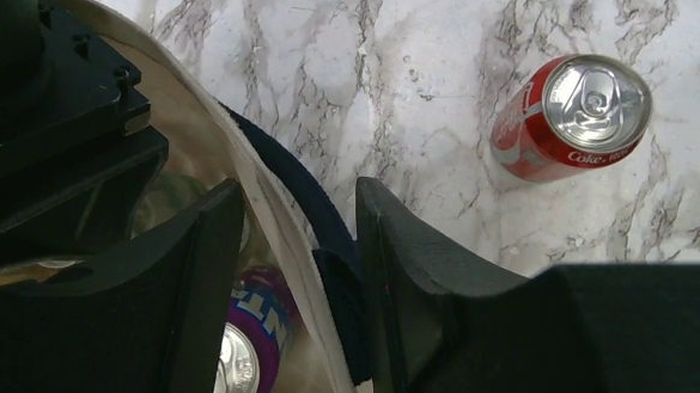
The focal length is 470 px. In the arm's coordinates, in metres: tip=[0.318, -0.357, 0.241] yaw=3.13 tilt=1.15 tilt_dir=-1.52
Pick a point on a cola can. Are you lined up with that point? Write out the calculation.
Cola can: pixel (578, 117)
Where the gripper would land if it went straight down: (354, 228)
Gap right in the image ≈ 0.128 m
Gap up in the image ≈ 0.047 m
Image right, in the arm's axes = (cos(yaw), sin(yaw)) = (cos(3.13), sin(3.13)) = (-1.000, 0.012)
Image up, in the arm's axes = (-sin(yaw), cos(yaw)) = (-0.012, -1.000)
Move = gap right × image right + gap up × image up = 0.128 × (-1.000, 0.012) + 0.047 × (-0.012, -1.000) = (-0.129, -0.045) m
New position = tip + move = (0.318, -0.357) + (-0.129, -0.045) = (0.189, -0.402) m
Length of the move = √((-0.129)² + (-0.045)²) = 0.137 m
Lined up (within 0.02 m)? 0.137 ≥ 0.02, so no
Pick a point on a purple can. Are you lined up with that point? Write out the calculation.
Purple can: pixel (262, 307)
Where the gripper would land if it went straight down: (354, 228)
Gap right in the image ≈ -0.045 m
Gap up in the image ≈ -0.049 m
Image right, in the arm's axes = (cos(yaw), sin(yaw)) = (cos(3.13), sin(3.13)) = (-1.000, 0.012)
Image up, in the arm's axes = (-sin(yaw), cos(yaw)) = (-0.012, -1.000)
Move = gap right × image right + gap up × image up = -0.045 × (-1.000, 0.012) + (-0.049) × (-0.012, -1.000) = (0.046, 0.048) m
New position = tip + move = (0.318, -0.357) + (0.046, 0.048) = (0.364, -0.309) m
Length of the move = √(0.046² + 0.048²) = 0.066 m
Lined up (within 0.02 m)? 0.066 ≥ 0.02, so no
